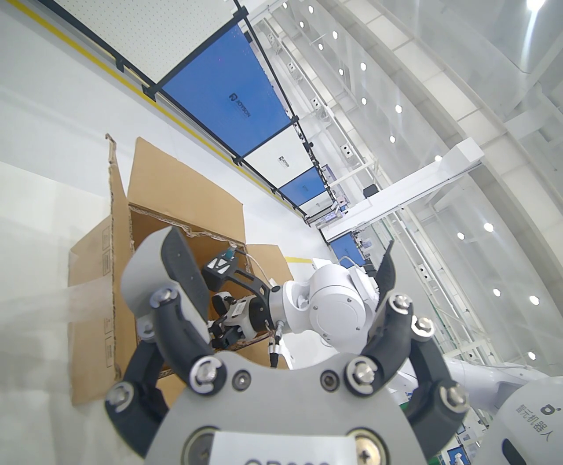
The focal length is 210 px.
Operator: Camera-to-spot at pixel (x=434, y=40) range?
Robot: The depth is 13.5 ft.
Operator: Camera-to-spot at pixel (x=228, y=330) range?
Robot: The depth is 1.0 ft.
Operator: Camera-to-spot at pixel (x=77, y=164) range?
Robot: The depth is 3.3 ft.
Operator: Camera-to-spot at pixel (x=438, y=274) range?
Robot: The depth is 20.5 ft.
